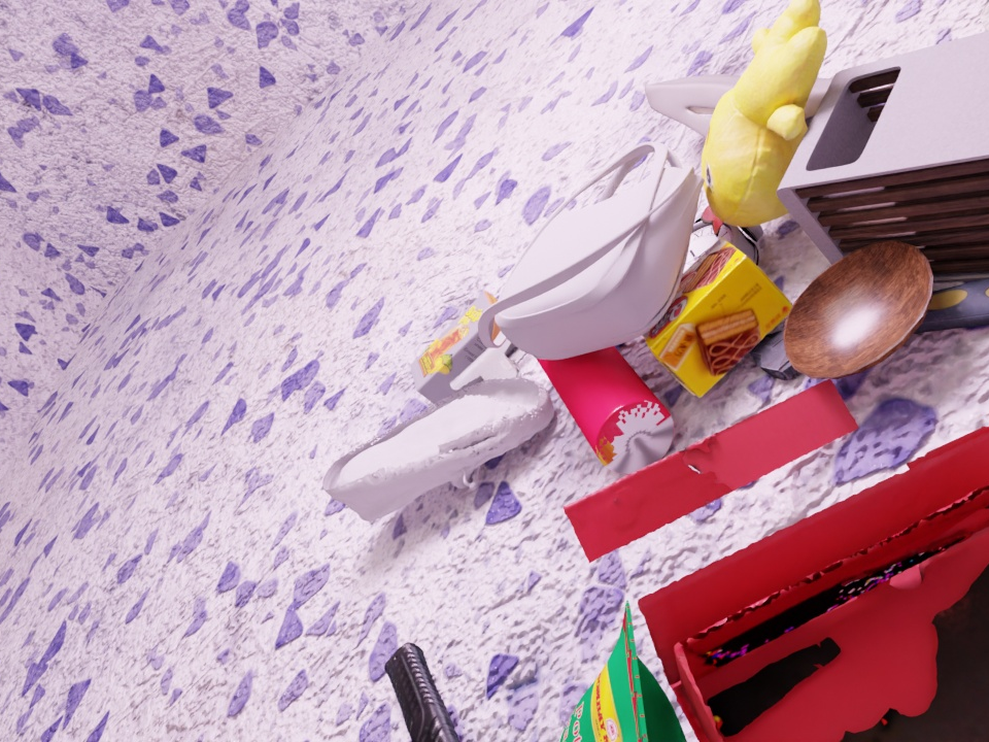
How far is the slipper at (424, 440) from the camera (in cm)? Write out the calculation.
Opposite edges: (342, 504), (546, 390)
True size across the line of sight ~ 22.9 cm
Apparent size = sqrt((546 - 342)**2 + (504 - 390)**2) = 234 px
Focal length ~ 950 px
Distance from the camera = focal length * true size / apparent size = 950 * 22.9 / 234 = 93.0 cm
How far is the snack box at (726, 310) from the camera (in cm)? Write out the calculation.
Opposite edges: (661, 364), (763, 270)
True size across the line of sight ~ 11.2 cm
Apparent size = sqrt((763 - 661)**2 + (364 - 270)**2) = 139 px
Distance from the camera = focal length * true size / apparent size = 950 * 11.2 / 139 = 76.5 cm
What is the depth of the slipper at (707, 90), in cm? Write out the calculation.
Opposite edges: (645, 91), (828, 91)
True size across the line of sight ~ 17.6 cm
Apparent size = 828 - 645 = 183 px
Distance from the camera = focal length * true size / apparent size = 950 * 17.6 / 183 = 91.4 cm
